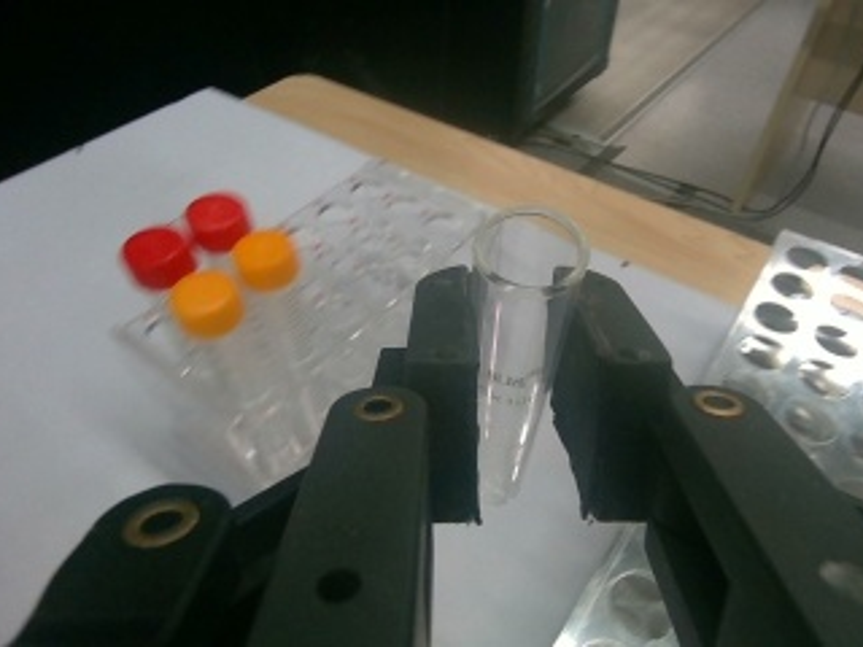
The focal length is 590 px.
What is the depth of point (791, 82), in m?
1.304
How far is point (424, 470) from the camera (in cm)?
6.4
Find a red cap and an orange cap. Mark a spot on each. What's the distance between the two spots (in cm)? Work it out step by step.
Red cap: pixel (155, 249), depth ≈ 18.4 cm
Orange cap: pixel (209, 308), depth ≈ 17.7 cm
Difference across the image ≈ 2.8 cm
Depth difference = 18.4 - 17.7 = 0.7 cm
Distance = √(difference across the image² + depth difference²) = √(2.8² + 0.7²) = 2.9 cm
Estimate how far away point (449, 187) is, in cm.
46.3
